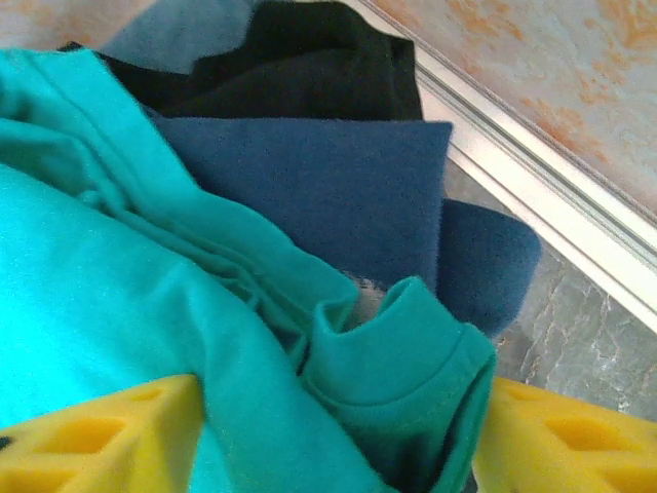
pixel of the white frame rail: (534, 175)
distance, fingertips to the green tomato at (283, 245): Not in this picture
